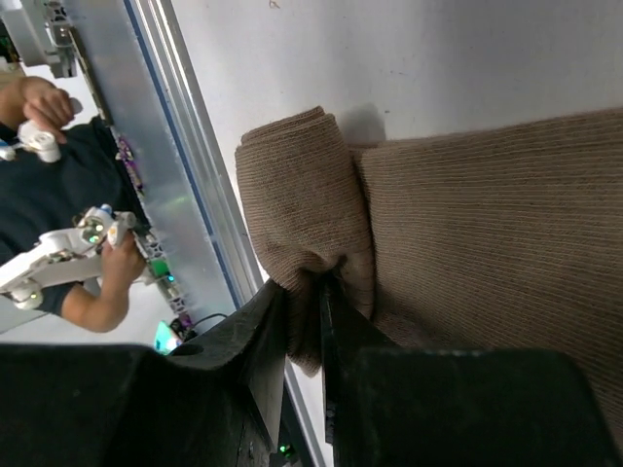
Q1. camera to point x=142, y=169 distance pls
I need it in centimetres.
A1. Around 54.9 centimetres.

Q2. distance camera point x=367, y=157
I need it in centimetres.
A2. Around 11.2 centimetres.

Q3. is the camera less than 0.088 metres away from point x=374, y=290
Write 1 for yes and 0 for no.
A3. 0

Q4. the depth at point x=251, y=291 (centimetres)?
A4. Around 29.2 centimetres.

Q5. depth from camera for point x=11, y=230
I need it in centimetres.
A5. Around 84.8 centimetres.

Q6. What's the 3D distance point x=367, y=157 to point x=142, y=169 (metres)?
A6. Around 0.518 metres.

